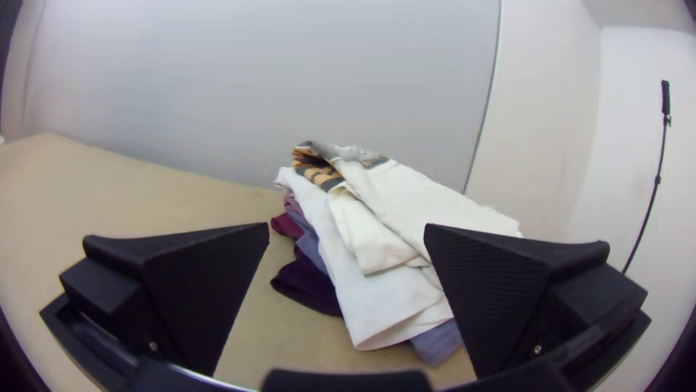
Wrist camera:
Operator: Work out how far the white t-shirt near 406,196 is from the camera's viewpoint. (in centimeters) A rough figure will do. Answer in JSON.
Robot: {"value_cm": 27}
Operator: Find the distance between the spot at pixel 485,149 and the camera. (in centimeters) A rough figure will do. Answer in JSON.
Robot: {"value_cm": 70}
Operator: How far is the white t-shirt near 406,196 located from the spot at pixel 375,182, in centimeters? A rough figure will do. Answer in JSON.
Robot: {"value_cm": 4}
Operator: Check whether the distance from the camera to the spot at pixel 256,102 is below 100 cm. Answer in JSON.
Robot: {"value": true}
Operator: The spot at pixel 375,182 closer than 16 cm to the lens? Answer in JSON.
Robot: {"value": false}
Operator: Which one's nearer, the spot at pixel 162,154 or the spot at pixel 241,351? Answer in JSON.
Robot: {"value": "spot at pixel 241,351"}
